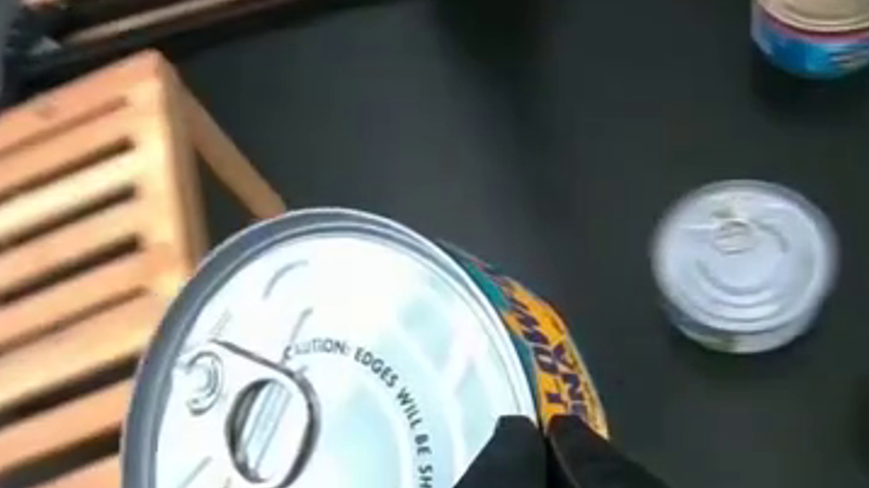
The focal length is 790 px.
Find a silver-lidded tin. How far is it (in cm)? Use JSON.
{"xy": [746, 236], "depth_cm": 39.7}
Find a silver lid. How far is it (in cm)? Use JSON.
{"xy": [331, 379], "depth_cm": 12.6}
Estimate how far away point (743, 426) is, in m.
0.386
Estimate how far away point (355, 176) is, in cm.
51.3
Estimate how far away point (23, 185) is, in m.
0.341
